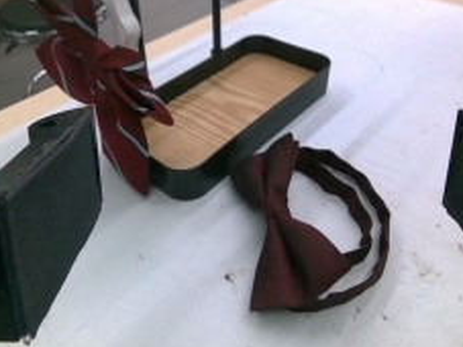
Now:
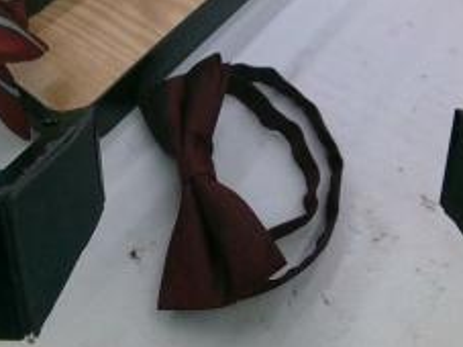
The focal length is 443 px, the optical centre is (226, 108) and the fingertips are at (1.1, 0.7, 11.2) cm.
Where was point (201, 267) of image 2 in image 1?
[284, 275]
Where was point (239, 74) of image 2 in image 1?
[305, 153]
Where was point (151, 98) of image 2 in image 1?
[238, 169]
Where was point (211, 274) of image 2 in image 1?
[292, 280]
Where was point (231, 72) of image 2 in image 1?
[300, 150]
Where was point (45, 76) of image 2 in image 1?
[160, 153]
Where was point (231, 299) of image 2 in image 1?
[308, 297]
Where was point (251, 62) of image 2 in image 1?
[314, 146]
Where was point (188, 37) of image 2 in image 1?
[263, 131]
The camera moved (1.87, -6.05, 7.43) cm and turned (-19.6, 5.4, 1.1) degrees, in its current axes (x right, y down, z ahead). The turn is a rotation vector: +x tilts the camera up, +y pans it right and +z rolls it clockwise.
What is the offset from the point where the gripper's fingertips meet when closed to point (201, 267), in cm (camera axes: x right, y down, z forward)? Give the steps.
Match in image 1: (284, 275)
Lens distortion: small
Corrected for the turn = (284, 275) rotated by (19.6, -5.4, -1.1) degrees = (241, 115)
Parallax in y = 115 - 267 = -152 px
Pixels from centre = 115 - 108 = 7 px
Depth = (focal length × move down - pixels from centre × move ahead) / parallax = (443 × (-6.05) - 7 × 7.43) / (-152) = (-2680.15 - 52.01) / (-152) = -2732.16 / (-152) = 18.0 cm
Right of the camera = (x - centre x) × depth / focal length = (201 - 226) × 18.0 / 443 = -1.0 cm
Down from the camera = (y - centre y) × depth / focal length = (267 - 108) × 18.0 / 443 = 6.5 cm
From the fingertips = (right, down, depth) - fingertips = (-1.0, 6.5, 18.0) - (1.1, 0.7, 11.2) = (-2.1, 5.8, 6.8) cm
Would the fingertips close on that exact spot? no
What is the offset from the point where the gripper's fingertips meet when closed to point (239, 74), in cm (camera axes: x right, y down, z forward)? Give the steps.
Match in image 1: (305, 153)
Lens distortion: small
Corrected for the turn = (305, 153) rotated by (19.6, -5.4, -1.1) degrees = (263, -2)
Parallax in y = -2 - 74 = -76 px
Pixels from centre = -2 - 108 = -110 px
Depth = (focal length × move down - pixels from centre × move ahead) / parallax = (443 × (-6.05) - (-110) × 7.43) / (-76) = (-2680.15 - (-817.3)) / (-76) = -1862.85 / (-76) = 24.5 cm
Right of the camera = (x - centre x) × depth / focal length = (239 - 226) × 24.5 / 443 = 0.7 cm
Down from the camera = (y - centre y) × depth / focal length = (74 - 108) × 24.5 / 443 = -1.9 cm
From the fingertips = (right, down, depth) - fingertips = (0.7, -1.9, 24.5) - (1.1, 0.7, 11.2) = (-0.4, -2.6, 13.3) cm
Would the fingertips close on that exact spot? no
